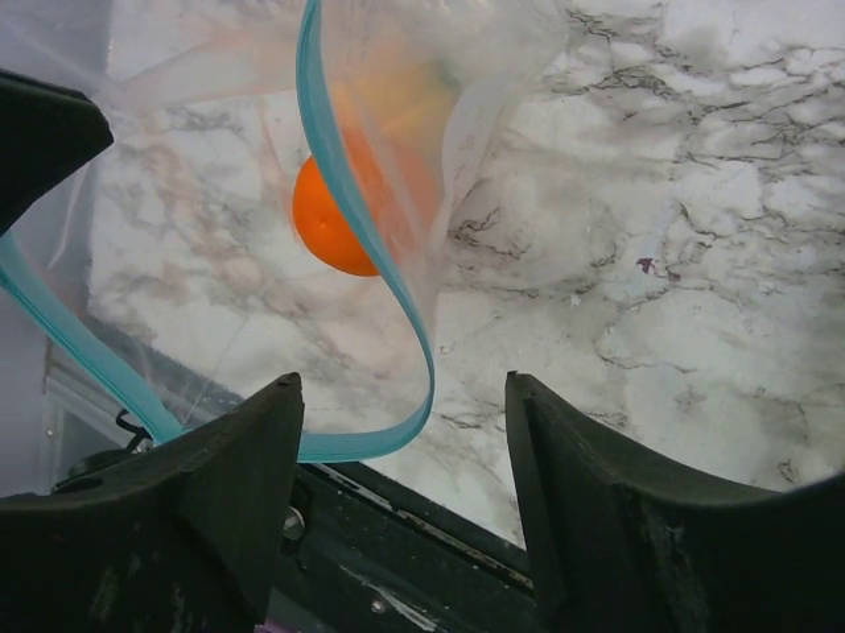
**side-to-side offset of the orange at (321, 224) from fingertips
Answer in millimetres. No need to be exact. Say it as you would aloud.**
left by forty-four millimetres

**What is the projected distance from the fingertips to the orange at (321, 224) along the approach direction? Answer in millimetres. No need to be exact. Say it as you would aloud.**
one hundred sixteen millimetres

